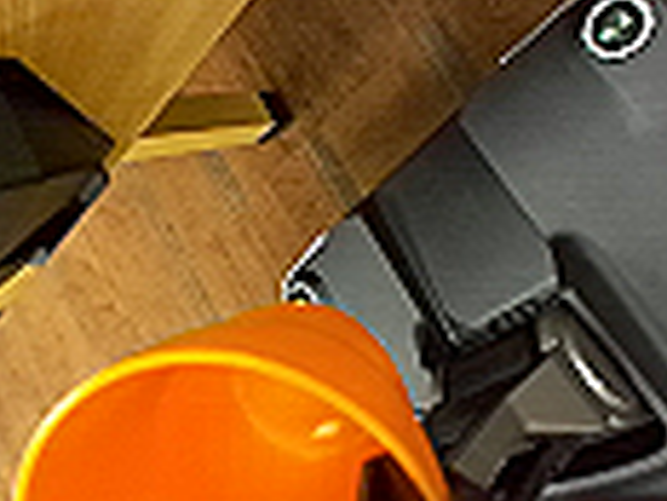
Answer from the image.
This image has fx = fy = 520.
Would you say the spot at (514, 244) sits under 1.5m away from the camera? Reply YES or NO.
YES
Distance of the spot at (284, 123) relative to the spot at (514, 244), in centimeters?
about 63.6cm
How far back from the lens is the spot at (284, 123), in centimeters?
about 109.8cm
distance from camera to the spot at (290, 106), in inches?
about 42.5in
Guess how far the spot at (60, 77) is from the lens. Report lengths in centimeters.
about 25.5cm
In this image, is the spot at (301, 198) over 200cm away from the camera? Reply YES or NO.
NO
